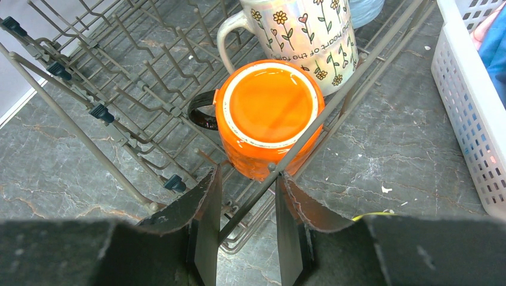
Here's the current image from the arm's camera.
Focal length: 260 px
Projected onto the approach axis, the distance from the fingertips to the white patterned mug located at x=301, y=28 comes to 127 millimetres.
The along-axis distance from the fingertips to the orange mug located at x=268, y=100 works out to 70 millimetres.
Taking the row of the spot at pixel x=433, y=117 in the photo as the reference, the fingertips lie below it.
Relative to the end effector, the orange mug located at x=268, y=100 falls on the right.
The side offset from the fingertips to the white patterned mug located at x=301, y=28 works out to 43 millimetres to the right.
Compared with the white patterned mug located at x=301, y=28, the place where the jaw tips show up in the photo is lower.
